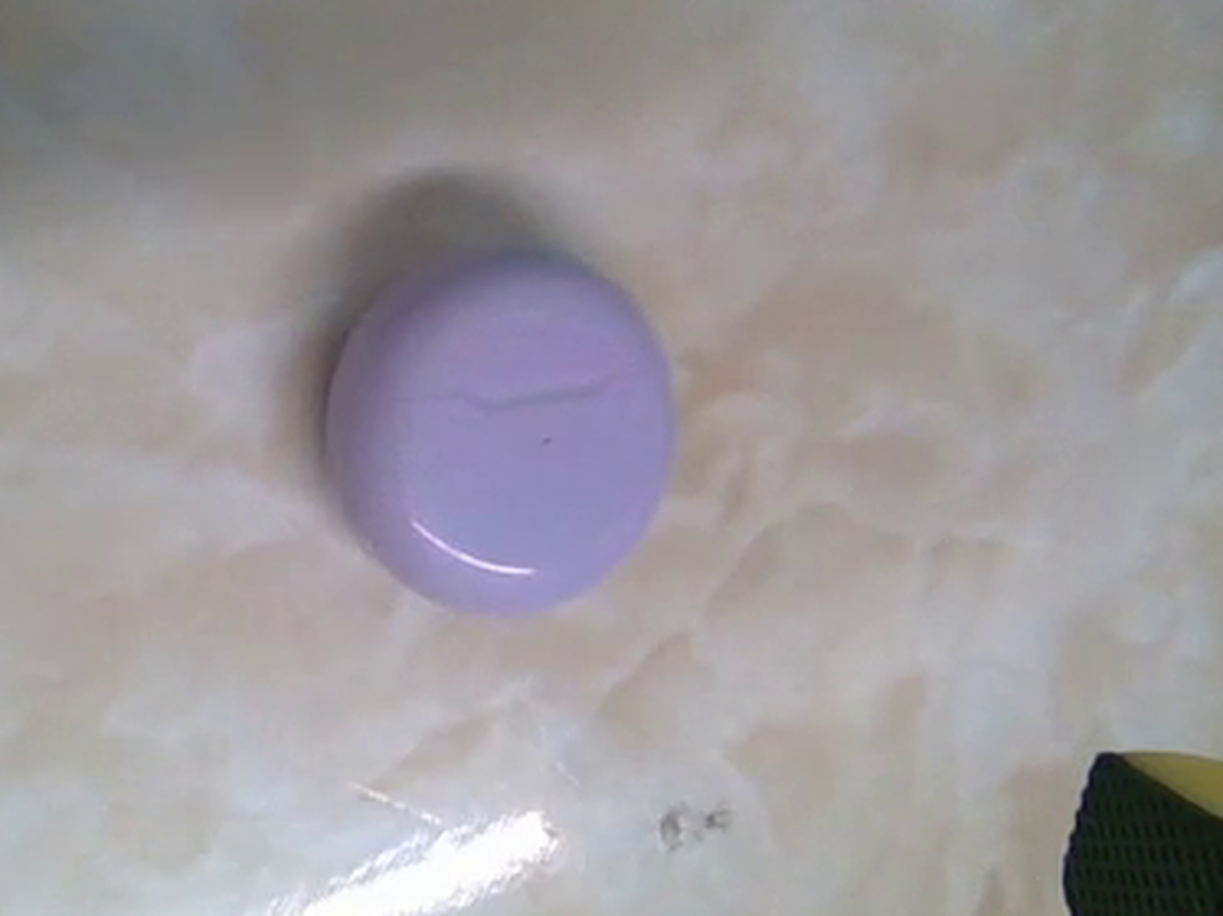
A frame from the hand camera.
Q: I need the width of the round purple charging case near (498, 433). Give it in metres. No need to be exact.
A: About 0.05 m, judging by the image.
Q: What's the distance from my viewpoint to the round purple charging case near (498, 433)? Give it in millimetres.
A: Maybe 164 mm.
